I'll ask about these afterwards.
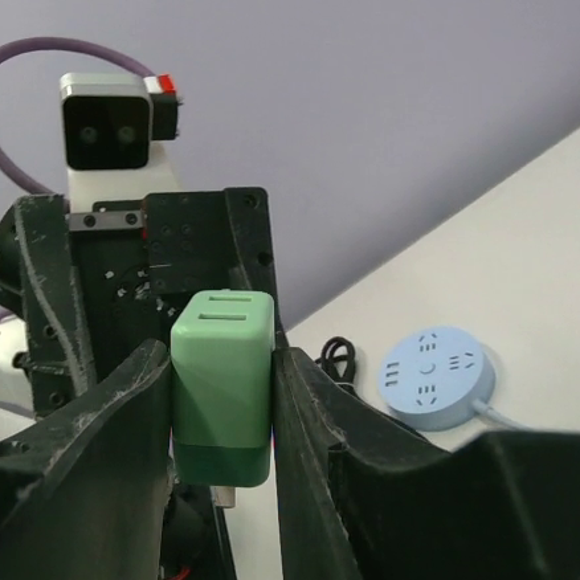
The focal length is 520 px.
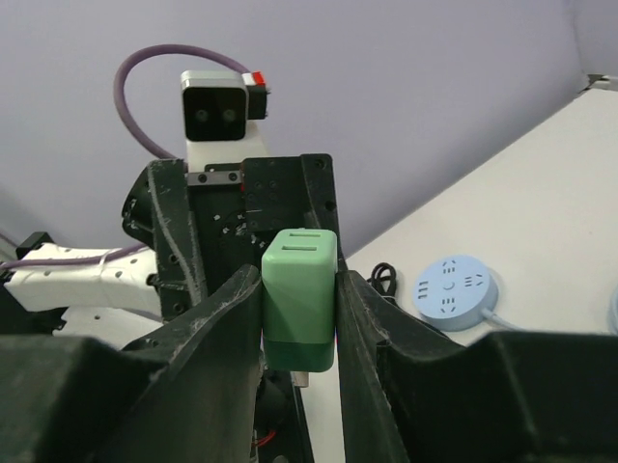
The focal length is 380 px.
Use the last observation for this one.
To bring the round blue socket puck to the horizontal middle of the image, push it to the left.
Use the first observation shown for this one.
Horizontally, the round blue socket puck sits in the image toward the right.
